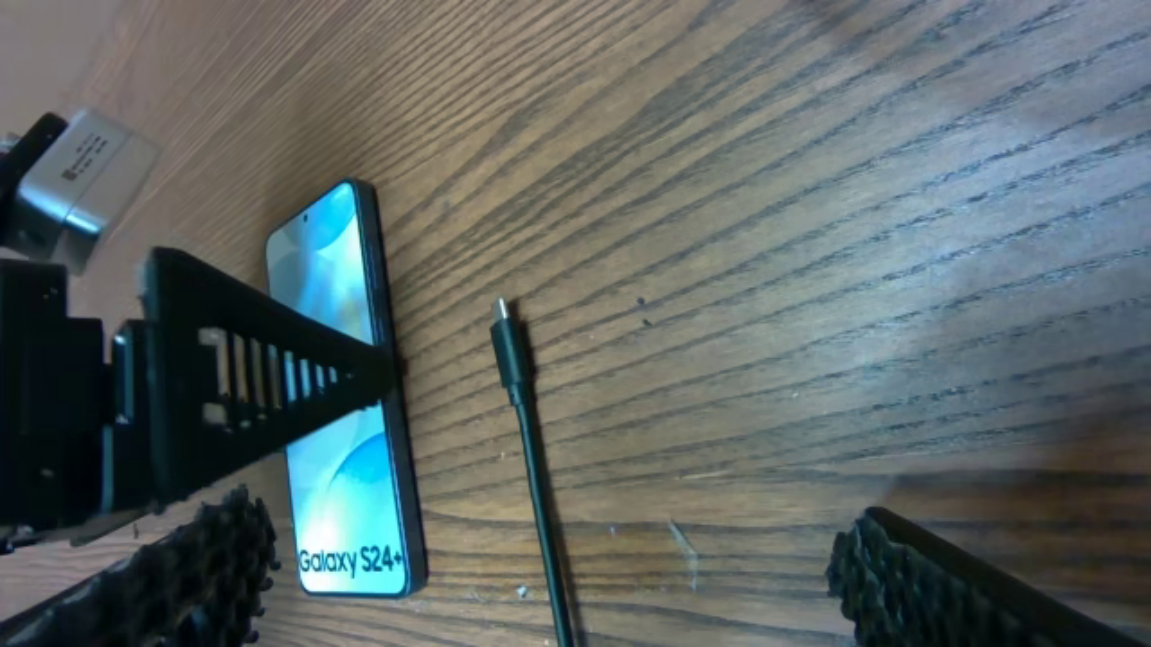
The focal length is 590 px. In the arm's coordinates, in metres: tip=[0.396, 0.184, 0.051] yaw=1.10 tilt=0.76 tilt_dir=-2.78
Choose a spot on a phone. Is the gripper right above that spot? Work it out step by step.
Phone: at (362, 558)
Going straight down, the gripper lands at: (712, 471)
Offset right in the image ≈ -0.133 m
Offset up in the image ≈ -0.047 m
Image right, in the arm's axes = (cos(yaw), sin(yaw)) = (cos(1.10), sin(1.10)) = (0.454, 0.891)
Image up, in the arm's axes = (-sin(yaw), cos(yaw)) = (-0.891, 0.454)
Move = offset right × image right + offset up × image up = -0.133 × (0.454, 0.891) + (-0.047) × (-0.891, 0.454) = (-0.019, -0.140) m
Goal = tip + move = (0.396, 0.184) + (-0.019, -0.140) = (0.377, 0.044) m
Distance to move = √((-0.019)² + (-0.140)²) = 0.141 m
Lined up (within 0.02 m)? 0.141 ≥ 0.02, so no
